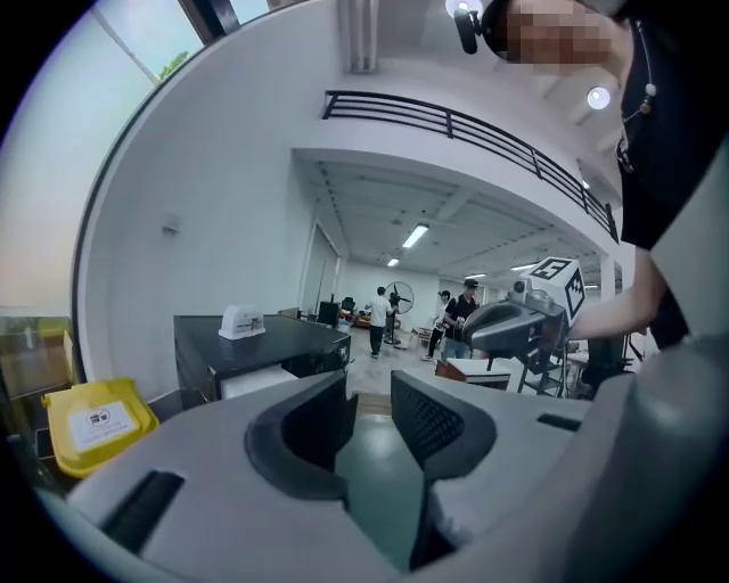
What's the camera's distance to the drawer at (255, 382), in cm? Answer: 31.5
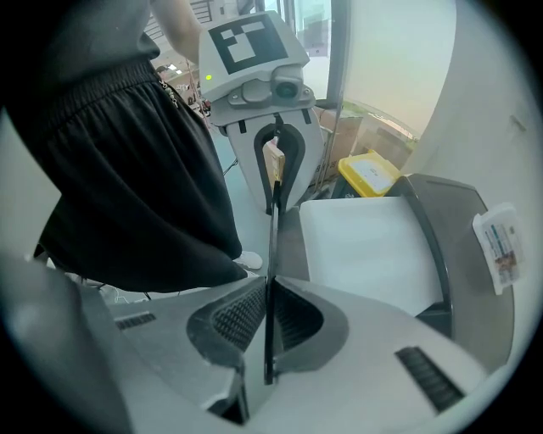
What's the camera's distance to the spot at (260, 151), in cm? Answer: 11.8
